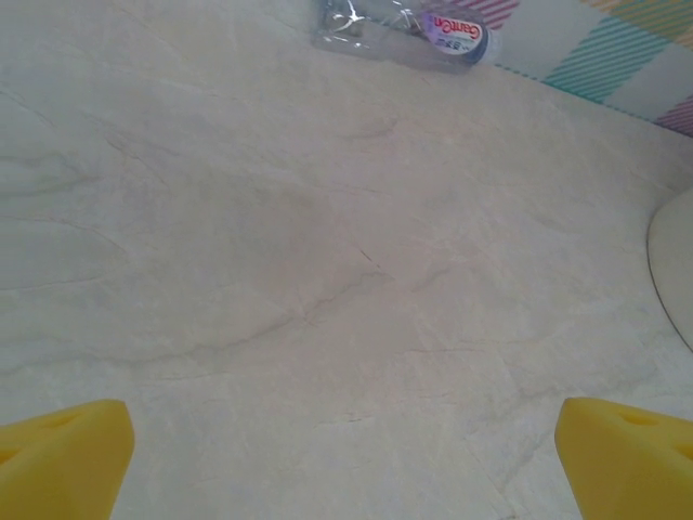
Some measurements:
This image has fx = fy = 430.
The lateral and vertical move bringing the gripper in line with the white label is 10.3 cm right and 8.7 cm up.
For the fingertips to be even with the white label, the arm must advance 35.4 cm.
